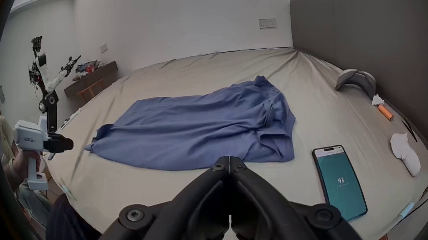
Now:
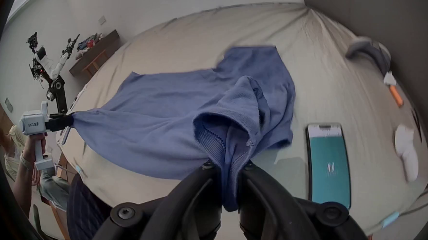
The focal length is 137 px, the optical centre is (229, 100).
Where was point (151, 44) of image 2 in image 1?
[150, 81]
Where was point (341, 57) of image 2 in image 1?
[331, 90]
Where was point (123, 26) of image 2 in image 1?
[123, 59]
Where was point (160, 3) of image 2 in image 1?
[160, 42]
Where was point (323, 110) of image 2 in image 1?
[324, 135]
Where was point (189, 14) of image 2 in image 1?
[187, 56]
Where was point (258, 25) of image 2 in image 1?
[254, 68]
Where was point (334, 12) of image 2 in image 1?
[321, 52]
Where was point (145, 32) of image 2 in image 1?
[144, 69]
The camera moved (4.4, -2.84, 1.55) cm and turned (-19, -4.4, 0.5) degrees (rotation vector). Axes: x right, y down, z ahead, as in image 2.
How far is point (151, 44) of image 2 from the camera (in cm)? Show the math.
Same point in image 1: (150, 81)
Lens distortion: too large to triangulate
Depth by eye: about 78.8 cm
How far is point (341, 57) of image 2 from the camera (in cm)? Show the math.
Same point in image 1: (331, 90)
Lens distortion: too large to triangulate
Depth by eye: about 33.7 cm
